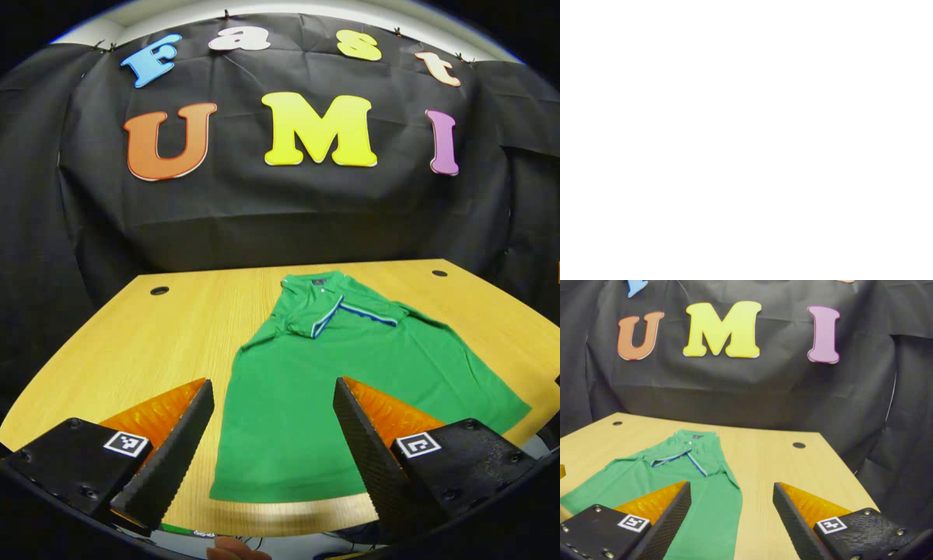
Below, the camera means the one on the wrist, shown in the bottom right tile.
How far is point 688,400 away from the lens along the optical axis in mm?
778

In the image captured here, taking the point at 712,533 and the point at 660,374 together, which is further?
the point at 660,374

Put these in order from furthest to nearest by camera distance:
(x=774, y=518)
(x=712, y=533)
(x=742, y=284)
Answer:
(x=742, y=284)
(x=774, y=518)
(x=712, y=533)

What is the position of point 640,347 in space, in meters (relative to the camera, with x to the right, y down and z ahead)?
(-0.528, -0.404, 0.686)

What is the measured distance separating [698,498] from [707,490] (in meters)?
0.034

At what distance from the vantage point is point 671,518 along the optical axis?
0.295 ft

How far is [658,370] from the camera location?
72.8 cm

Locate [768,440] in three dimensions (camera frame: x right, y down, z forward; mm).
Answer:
(87, 94, 674)

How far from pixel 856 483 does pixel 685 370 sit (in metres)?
0.828

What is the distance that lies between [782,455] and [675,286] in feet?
3.401

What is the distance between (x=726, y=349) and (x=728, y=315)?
0.614 ft

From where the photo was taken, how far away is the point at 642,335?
66.4cm

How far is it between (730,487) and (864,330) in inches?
37.22

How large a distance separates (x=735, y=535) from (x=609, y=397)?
979mm

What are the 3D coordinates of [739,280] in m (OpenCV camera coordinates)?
(-0.018, -0.784, 0.597)

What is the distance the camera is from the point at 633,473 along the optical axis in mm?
372

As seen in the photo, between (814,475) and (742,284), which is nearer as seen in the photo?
(814,475)

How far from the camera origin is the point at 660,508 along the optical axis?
3.64 inches

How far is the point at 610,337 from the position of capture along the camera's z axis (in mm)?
616

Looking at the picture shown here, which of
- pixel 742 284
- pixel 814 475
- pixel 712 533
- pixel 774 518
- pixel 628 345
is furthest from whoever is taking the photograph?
pixel 628 345

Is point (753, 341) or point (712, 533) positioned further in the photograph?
point (753, 341)

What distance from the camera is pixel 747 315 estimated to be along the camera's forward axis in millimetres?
647

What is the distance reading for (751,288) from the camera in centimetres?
61.1
